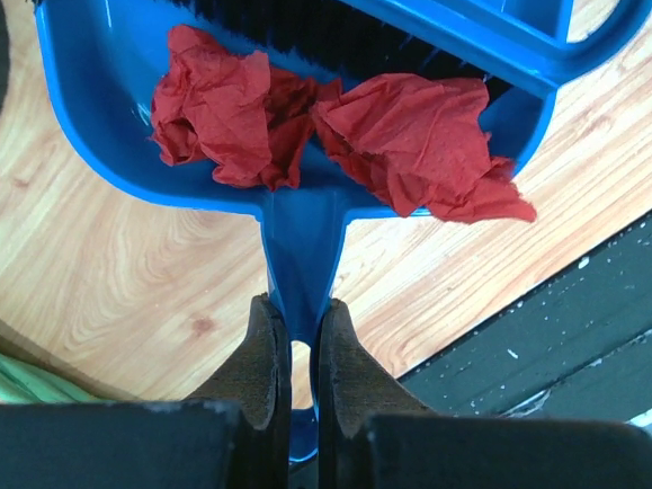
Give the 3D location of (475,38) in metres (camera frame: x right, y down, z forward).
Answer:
(0.028, -0.039, 0.093)

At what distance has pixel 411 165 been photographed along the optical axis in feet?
0.316

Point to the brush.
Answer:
(479, 23)

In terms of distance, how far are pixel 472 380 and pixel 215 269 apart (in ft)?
0.596

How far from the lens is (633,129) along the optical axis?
9.85 inches

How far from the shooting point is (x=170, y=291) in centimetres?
31.3

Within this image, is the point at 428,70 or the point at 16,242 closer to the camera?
the point at 428,70

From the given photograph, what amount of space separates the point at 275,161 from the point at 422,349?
23.2 cm

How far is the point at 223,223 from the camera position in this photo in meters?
0.290

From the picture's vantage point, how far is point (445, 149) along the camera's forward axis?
9.7 cm

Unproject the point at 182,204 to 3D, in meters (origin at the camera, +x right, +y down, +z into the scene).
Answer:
(-0.034, -0.009, 0.114)

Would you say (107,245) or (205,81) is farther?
(107,245)

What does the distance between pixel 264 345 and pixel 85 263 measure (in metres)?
0.253

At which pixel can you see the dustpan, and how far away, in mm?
(101,116), 116 mm

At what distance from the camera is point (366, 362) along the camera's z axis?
95mm

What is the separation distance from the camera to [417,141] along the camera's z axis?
0.316 feet

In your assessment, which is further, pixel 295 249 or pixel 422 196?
pixel 295 249

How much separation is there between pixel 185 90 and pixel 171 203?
0.026 m

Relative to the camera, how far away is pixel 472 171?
0.098 meters
